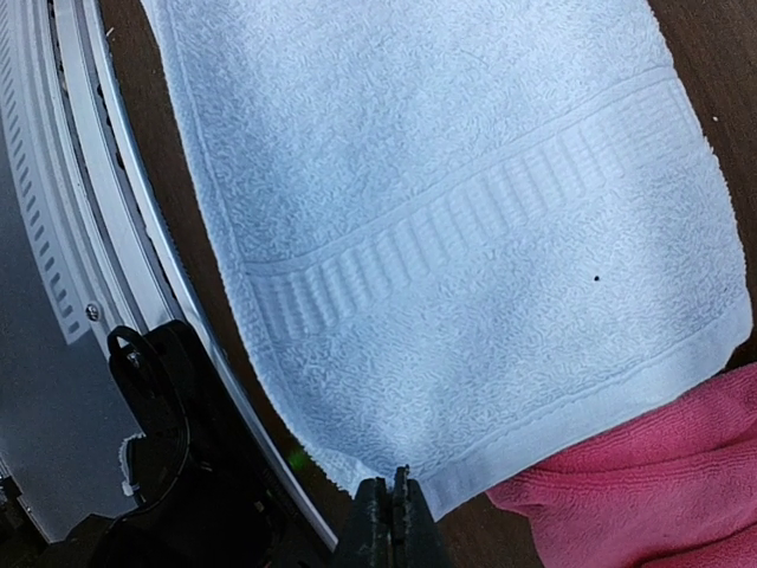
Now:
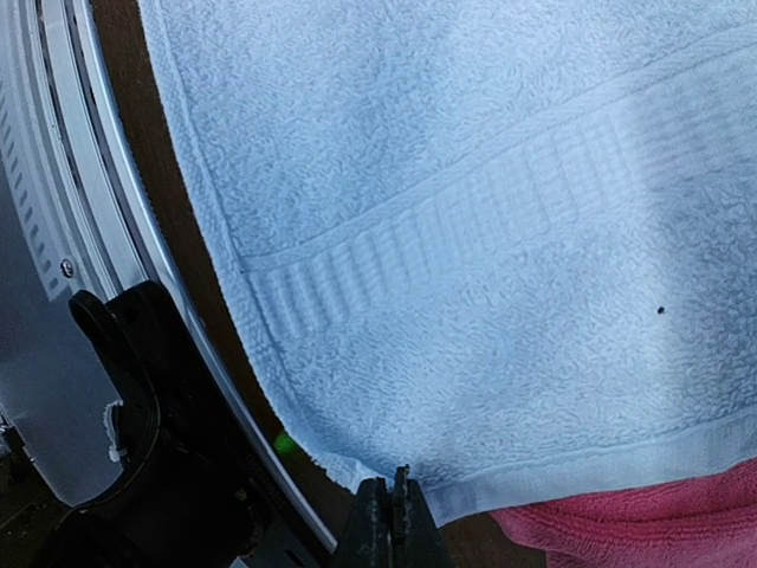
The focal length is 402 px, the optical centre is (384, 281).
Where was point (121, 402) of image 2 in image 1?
[140, 435]
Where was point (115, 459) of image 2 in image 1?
[128, 493]
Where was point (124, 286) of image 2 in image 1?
[150, 327]
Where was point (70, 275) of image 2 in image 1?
[95, 318]
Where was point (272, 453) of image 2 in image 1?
[286, 467]
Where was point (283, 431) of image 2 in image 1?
[296, 444]
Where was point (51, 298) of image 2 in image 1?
[70, 342]
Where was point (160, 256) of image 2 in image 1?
[185, 296]
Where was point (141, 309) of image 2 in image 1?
[169, 344]
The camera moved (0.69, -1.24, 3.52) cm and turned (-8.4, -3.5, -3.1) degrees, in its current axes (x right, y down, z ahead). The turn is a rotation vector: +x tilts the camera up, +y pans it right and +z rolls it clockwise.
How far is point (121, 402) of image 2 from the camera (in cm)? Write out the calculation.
In image 1: (140, 435)
Lens distortion: too large to triangulate
Depth by eye ≈ 18.3 cm
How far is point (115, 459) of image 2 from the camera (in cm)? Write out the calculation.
In image 1: (128, 493)
Lens distortion: too large to triangulate
Depth by eye ≈ 20.7 cm
